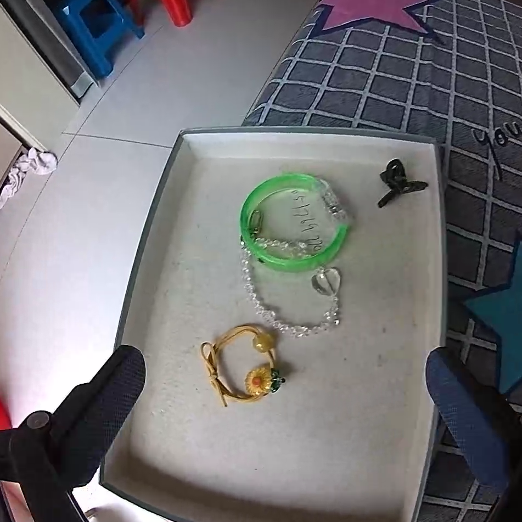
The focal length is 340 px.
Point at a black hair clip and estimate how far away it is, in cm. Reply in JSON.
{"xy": [395, 174], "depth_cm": 23.7}
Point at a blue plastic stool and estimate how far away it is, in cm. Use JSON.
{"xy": [93, 35], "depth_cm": 113.2}
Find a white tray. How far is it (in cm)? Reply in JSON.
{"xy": [319, 466], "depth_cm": 18.6}
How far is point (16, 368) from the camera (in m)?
0.838
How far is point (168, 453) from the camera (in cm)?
20.2
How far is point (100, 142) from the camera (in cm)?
110.5
